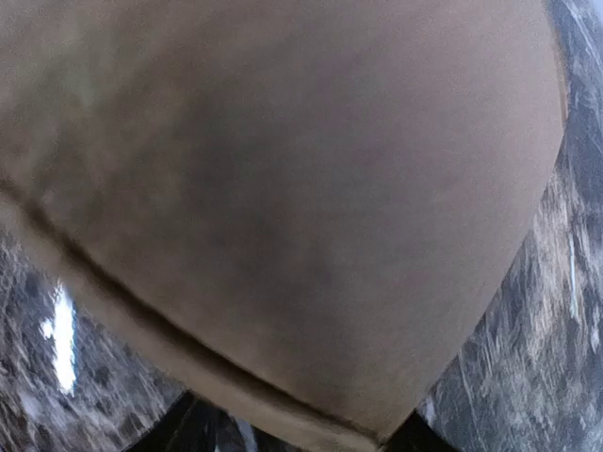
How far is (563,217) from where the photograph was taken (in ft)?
0.437

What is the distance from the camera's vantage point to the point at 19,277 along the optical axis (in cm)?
9.0

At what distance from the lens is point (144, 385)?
93 millimetres

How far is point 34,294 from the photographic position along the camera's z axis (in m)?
0.090

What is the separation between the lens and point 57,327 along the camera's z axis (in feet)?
0.295

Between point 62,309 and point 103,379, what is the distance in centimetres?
2.8

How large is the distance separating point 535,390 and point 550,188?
4.15 inches

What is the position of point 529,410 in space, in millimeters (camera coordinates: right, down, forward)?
(119, 92, 114)

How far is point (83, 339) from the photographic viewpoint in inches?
3.59

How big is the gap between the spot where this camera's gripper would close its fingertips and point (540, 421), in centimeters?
14.2

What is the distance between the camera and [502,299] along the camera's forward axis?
0.119 meters

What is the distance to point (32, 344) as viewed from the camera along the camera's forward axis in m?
0.087

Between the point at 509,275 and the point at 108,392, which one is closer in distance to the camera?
the point at 108,392

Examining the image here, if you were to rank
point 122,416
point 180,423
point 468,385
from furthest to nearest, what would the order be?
point 468,385, point 122,416, point 180,423

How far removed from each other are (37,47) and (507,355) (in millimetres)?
260

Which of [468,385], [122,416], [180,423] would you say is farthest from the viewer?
[468,385]

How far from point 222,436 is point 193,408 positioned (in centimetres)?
3.5

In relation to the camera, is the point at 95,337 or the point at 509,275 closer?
the point at 95,337

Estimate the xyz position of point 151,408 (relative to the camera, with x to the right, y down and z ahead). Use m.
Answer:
(-0.049, 0.062, 0.092)

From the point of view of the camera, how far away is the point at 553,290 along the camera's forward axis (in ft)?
0.410

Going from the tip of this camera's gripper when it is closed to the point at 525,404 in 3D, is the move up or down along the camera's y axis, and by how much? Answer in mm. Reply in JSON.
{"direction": "down", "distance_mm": 36}

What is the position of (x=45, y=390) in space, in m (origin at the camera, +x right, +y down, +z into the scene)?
(-0.092, 0.061, 0.085)

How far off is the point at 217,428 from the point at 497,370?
11.8cm

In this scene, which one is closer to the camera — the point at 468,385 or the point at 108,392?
the point at 108,392

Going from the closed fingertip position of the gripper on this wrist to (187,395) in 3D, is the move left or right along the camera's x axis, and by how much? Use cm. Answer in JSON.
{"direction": "left", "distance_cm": 2.9}

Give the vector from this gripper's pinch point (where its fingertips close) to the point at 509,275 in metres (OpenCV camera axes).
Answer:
(0.096, -0.030, 0.027)

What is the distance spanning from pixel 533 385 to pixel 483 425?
36mm
